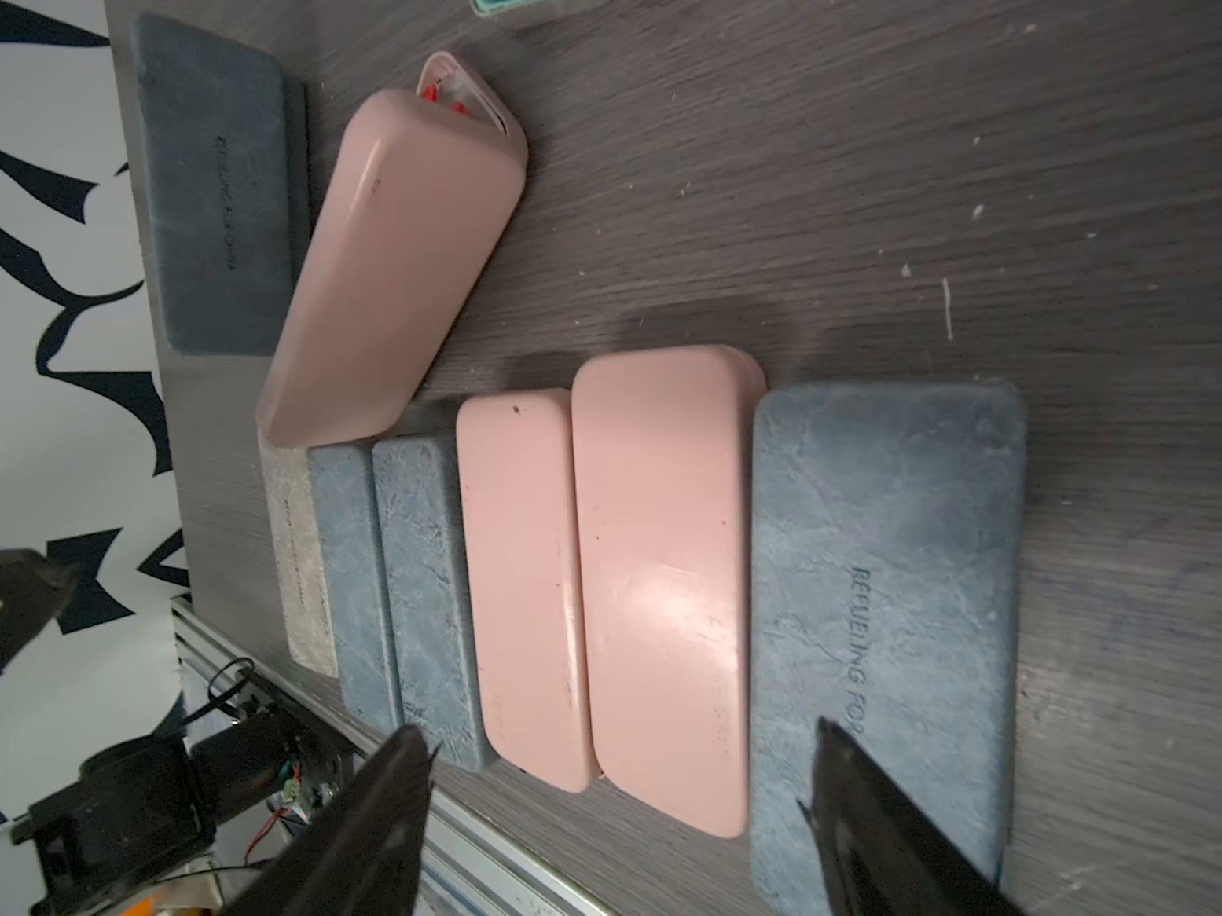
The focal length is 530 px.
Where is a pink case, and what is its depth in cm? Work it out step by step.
Pixel: (665, 407)
Endpoints: (651, 804), (670, 348)
Apparent size = sqrt((670 - 651)**2 + (804 - 348)**2) = 456 px
Real size ~ 16.2 cm
Depth = focal length * real size / apparent size = 530 * 16.2 / 456 = 18.8 cm
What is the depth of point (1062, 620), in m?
0.146
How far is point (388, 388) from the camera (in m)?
0.256
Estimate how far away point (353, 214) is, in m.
0.176
